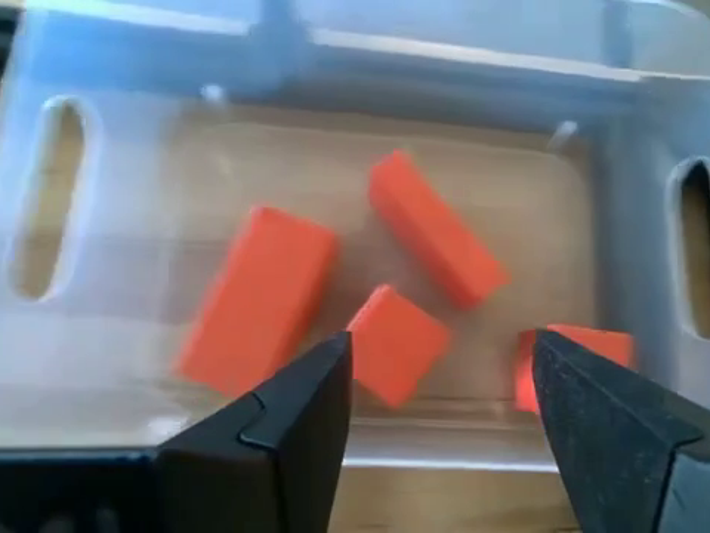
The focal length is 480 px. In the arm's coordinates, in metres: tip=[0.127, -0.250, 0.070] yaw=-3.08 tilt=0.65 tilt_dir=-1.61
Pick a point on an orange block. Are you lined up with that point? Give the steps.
Orange block: pixel (431, 230)
Going straight down, the gripper lands at: (423, 367)
Error right in the picture: about 0.003 m
Error up in the picture: about 0.048 m
Picture right, in the arm's axes = (cos(yaw), sin(yaw)) = (cos(-3.08), sin(-3.08)) = (-0.998, -0.062)
Picture up, in the arm's axes = (-sin(yaw), cos(yaw)) = (0.062, -0.998)
Move = error right * picture right + error up * picture up = 0.003 * (-0.998, -0.062) + 0.048 * (0.062, -0.998) = (0.000, -0.048) m
Goal = tip + move = (0.127, -0.250) + (0.000, -0.048) = (0.127, -0.298) m
Length of the move = sqrt(0.000^2 + (-0.048)^2) = 0.048 m
Lined up (within 0.02 m)? 0.048 >= 0.02, so no
